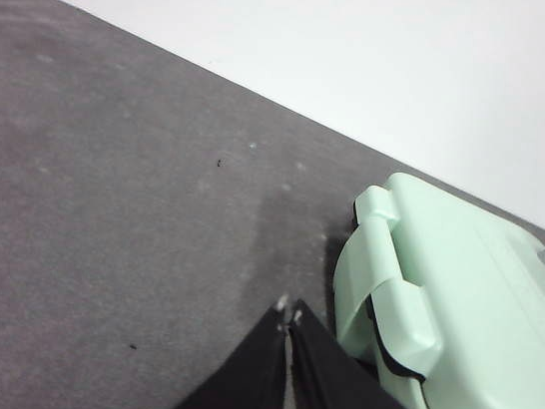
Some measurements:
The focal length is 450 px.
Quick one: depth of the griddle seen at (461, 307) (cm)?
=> about 25.6 cm
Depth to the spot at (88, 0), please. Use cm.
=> about 66.1 cm
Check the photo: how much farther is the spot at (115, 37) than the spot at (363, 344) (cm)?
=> about 33.8 cm
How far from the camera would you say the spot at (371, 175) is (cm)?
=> about 62.8 cm
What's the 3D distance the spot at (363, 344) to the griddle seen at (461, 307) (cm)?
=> about 7.1 cm
